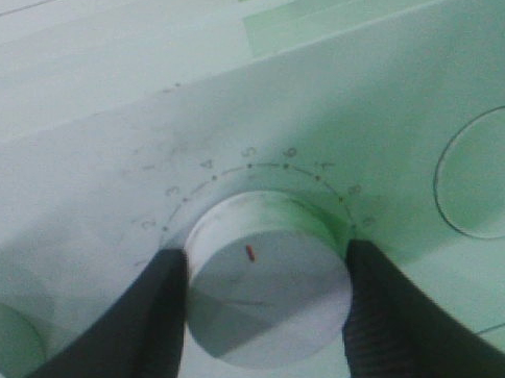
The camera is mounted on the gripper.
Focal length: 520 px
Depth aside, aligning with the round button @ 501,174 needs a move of 0.059 m to the right and 0.022 m up.
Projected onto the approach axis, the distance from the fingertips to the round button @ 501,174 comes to 0.013 m.
